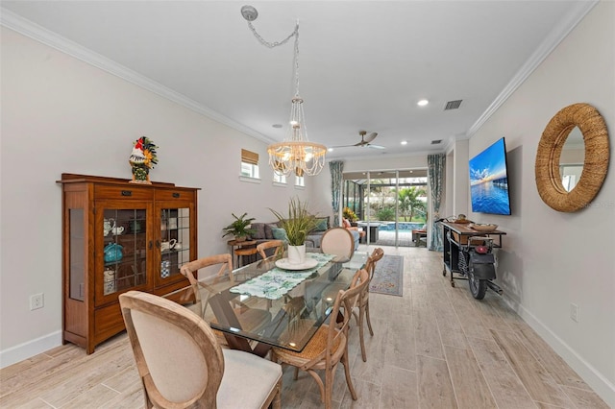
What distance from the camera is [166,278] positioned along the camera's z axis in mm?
2820

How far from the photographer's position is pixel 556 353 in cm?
211

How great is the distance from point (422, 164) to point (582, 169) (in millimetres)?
5314

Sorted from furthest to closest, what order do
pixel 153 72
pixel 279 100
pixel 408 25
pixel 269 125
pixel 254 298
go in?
pixel 269 125, pixel 279 100, pixel 153 72, pixel 408 25, pixel 254 298

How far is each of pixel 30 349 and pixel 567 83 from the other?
4.94 m

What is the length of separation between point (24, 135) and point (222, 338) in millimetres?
2305

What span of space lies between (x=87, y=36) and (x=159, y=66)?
0.60m

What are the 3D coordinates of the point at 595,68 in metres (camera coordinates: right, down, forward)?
(2.04, -0.96, 1.78)

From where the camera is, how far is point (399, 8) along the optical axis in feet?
6.14

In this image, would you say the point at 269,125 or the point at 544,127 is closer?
the point at 544,127

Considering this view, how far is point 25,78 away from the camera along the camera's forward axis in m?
2.06

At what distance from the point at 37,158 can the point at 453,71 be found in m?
4.09

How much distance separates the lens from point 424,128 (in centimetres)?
481

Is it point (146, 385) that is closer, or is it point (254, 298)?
point (146, 385)

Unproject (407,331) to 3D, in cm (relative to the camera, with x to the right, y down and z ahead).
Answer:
(100, 126, 250)

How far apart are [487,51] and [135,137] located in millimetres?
3813

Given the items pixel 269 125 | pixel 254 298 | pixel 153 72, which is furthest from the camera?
pixel 269 125

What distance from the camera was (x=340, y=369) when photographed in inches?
77.1

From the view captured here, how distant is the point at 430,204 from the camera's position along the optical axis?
687 cm

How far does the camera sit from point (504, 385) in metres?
1.76

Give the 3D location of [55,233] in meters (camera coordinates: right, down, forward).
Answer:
(-2.23, 0.26, 2.23)

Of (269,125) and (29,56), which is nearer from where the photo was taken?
(29,56)

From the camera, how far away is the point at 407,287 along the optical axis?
3785 millimetres
